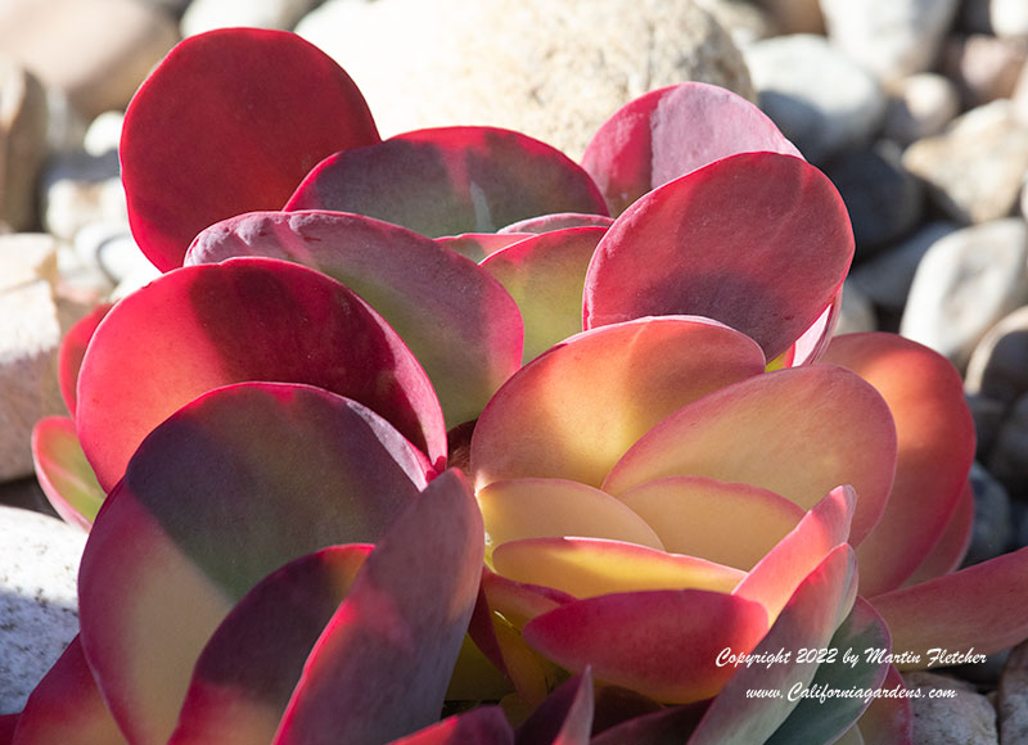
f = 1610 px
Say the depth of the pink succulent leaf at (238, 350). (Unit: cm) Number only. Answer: 45.4
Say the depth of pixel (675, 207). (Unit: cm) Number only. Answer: 45.9
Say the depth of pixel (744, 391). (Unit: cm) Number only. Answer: 45.6
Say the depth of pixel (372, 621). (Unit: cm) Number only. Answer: 37.6
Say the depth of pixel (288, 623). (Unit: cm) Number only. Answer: 40.7
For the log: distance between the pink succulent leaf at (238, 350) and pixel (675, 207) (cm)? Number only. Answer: 13.0
